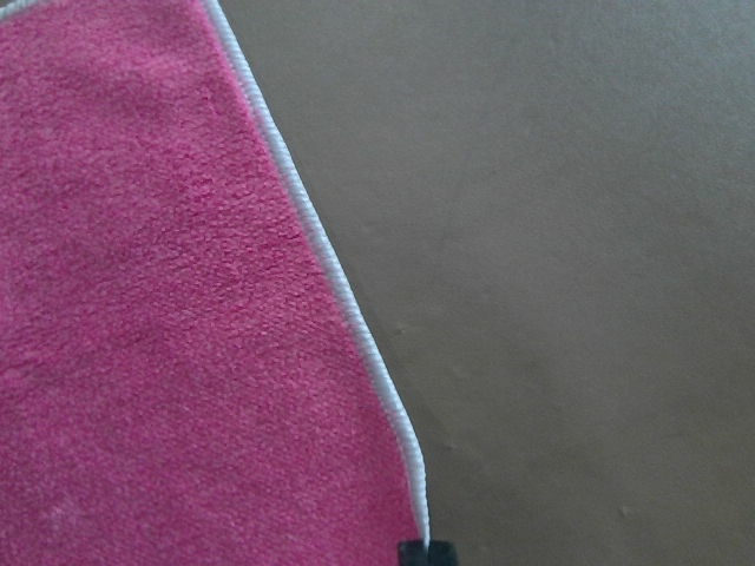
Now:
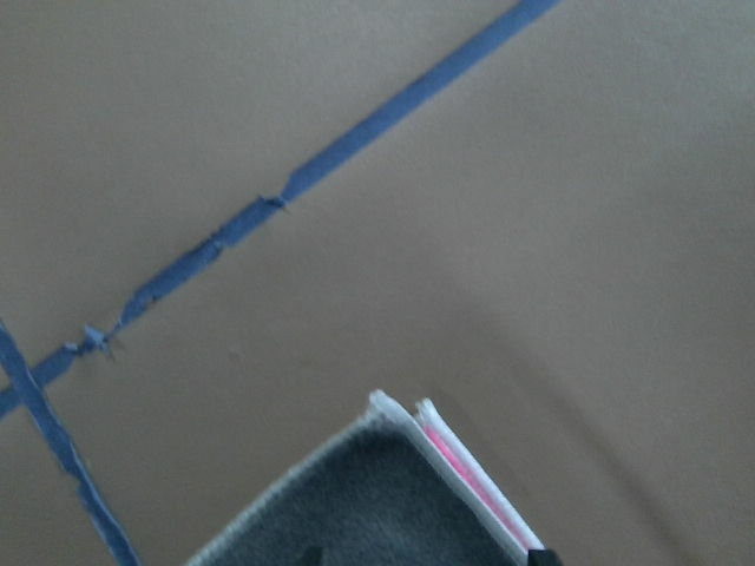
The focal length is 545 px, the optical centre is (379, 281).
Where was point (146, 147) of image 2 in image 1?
out of view
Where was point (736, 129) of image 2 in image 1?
out of view
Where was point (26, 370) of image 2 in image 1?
out of view
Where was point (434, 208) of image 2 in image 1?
out of view
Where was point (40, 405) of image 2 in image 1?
out of view
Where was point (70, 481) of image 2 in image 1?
out of view
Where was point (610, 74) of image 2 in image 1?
out of view
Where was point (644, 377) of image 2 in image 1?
out of view
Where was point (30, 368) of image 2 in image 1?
out of view
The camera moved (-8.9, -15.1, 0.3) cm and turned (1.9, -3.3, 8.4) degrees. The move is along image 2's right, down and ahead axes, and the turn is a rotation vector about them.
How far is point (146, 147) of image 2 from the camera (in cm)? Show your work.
In image 1: out of view, so can't triangulate
Depth by eye ≈ 23.1 cm
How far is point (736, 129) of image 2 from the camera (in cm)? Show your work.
In image 1: out of view, so can't triangulate
Depth by eye ≈ 20.2 cm
